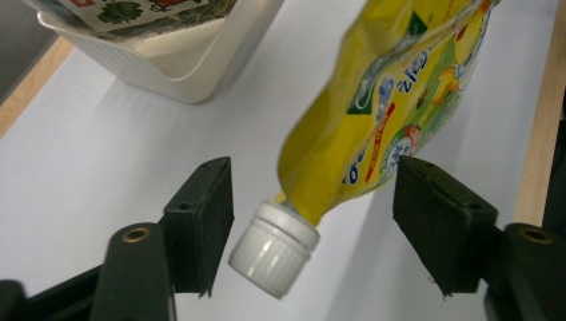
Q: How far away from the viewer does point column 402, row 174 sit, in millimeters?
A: The camera is 93 millimeters from point column 402, row 174.
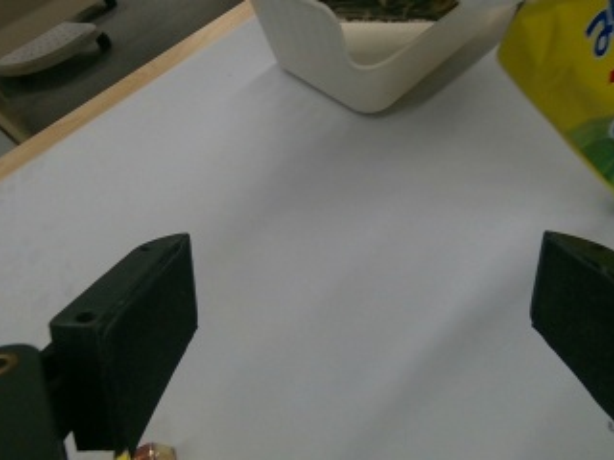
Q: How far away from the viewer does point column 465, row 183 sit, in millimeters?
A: The camera is 268 millimeters from point column 465, row 183.
